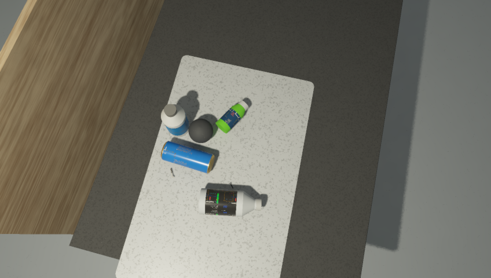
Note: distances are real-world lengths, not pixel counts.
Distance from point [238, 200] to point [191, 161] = 6.3 inches
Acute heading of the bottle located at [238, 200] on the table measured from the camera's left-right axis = 3°
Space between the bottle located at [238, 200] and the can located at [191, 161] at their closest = 1.6 inches
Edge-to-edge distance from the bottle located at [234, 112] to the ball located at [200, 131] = 0.5 inches
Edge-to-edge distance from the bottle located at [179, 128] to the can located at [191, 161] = 0.9 inches
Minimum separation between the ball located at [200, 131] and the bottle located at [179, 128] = 0.2 inches
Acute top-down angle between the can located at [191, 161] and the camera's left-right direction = 17°
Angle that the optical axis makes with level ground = 74°
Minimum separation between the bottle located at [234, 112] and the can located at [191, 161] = 2.8 inches
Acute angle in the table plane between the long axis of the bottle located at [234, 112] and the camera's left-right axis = 48°
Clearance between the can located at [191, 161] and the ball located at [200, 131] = 0.7 inches
